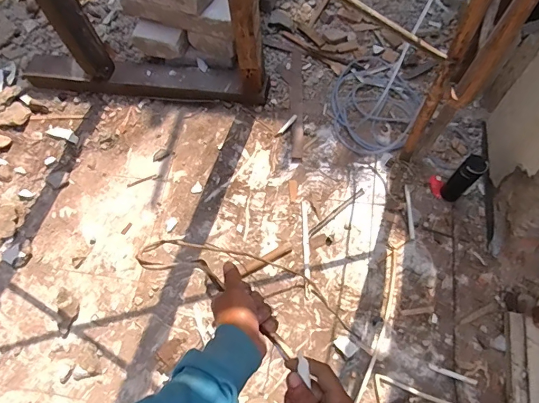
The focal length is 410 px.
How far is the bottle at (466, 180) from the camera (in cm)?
138.9
